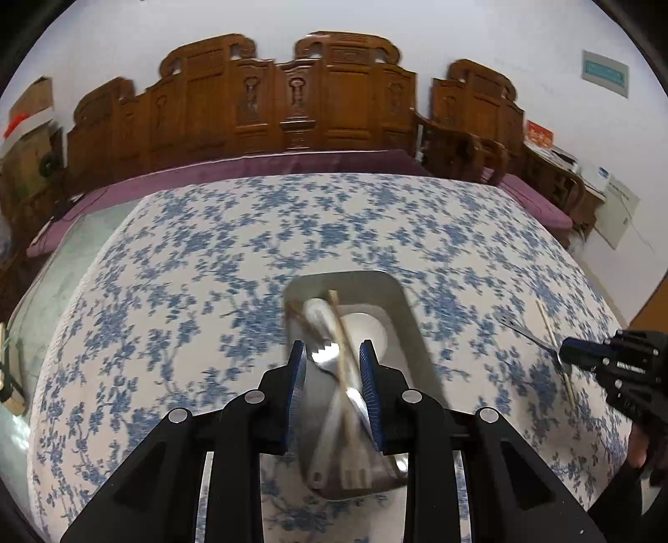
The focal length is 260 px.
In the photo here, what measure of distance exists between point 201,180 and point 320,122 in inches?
24.04

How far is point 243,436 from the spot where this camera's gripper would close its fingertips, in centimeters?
7.6

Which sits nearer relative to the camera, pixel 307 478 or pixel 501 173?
pixel 307 478

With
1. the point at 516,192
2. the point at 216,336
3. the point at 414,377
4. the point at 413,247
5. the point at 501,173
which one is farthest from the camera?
the point at 516,192

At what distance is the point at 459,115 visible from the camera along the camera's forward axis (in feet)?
3.502

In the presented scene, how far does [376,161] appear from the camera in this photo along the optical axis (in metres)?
1.013

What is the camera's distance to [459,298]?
0.325 m

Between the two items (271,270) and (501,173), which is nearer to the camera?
(271,270)

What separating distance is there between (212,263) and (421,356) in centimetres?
30.7

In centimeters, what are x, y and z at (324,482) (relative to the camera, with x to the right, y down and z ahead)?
(-0.7, 16.0, 16.2)

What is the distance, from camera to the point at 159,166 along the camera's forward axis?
3.295 feet

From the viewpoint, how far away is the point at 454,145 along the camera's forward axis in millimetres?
786

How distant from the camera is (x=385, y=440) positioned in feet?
0.213

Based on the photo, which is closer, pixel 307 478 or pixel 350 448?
pixel 307 478

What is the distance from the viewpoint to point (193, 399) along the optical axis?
8.29 inches

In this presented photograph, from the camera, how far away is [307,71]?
901 mm

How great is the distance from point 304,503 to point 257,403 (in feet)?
0.534

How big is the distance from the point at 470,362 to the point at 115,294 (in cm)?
50.5

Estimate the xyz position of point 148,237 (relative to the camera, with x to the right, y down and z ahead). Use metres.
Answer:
(-0.359, -0.091, 0.397)

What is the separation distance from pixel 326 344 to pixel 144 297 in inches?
10.81

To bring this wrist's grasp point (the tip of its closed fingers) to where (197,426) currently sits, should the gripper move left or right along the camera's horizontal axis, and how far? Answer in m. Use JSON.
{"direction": "left", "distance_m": 0.044}

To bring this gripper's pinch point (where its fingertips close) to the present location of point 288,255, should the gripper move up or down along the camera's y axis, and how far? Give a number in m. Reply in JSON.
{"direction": "up", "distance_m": 0.076}

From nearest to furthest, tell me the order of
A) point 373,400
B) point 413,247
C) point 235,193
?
point 373,400 < point 413,247 < point 235,193

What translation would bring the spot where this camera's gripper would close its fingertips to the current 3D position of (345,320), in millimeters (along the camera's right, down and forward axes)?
(12, 2, 128)

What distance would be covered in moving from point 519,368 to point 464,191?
521 mm

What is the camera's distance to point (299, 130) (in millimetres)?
1053

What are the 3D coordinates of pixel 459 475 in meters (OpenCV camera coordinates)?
(0.117, 0.178, 0.167)
